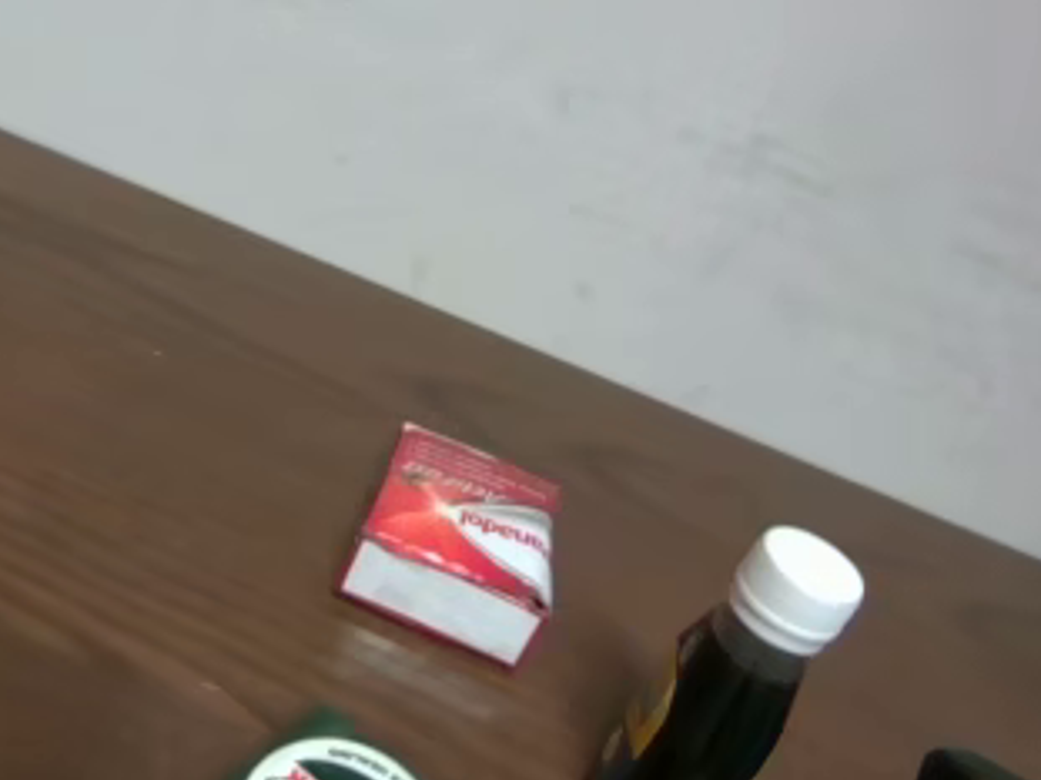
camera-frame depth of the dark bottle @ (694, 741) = 297 millimetres.
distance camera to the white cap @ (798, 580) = 276 millimetres.
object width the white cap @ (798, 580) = 29 millimetres.
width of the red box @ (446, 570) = 65 millimetres.
